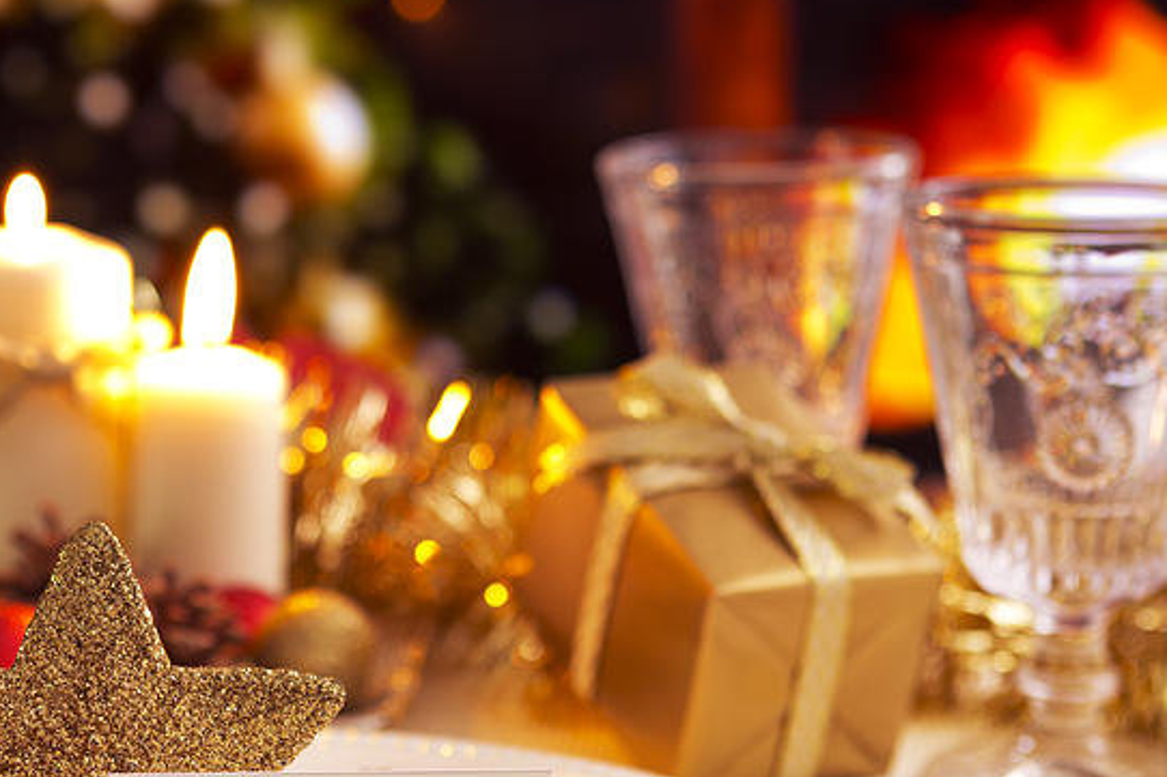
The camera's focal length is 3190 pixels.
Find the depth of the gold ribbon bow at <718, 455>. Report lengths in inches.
31.3
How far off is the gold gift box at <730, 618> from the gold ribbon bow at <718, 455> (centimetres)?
5.0
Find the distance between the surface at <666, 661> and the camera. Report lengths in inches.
30.4
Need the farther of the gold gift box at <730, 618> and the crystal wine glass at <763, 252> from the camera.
crystal wine glass
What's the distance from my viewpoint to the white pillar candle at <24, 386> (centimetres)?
83.6
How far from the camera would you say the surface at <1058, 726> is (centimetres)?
80.5
